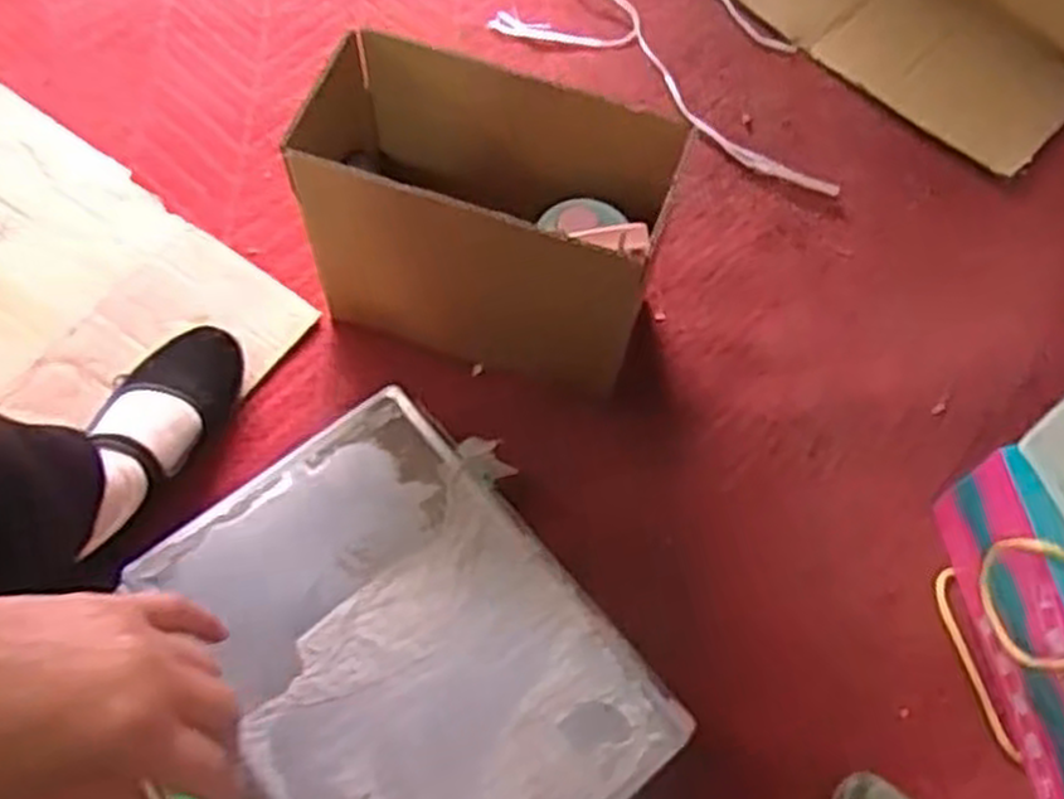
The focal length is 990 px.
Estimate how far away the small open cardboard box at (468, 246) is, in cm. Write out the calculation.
Edges: (281, 155), (649, 265)
Physical size ≈ 31.1 cm
Apparent size = √((649 − 281)² + (265 − 155)²) = 384 px
Distance from the camera = focal length × physical size ÷ apparent size = 990 × 31.1 ÷ 384 = 80.2 cm
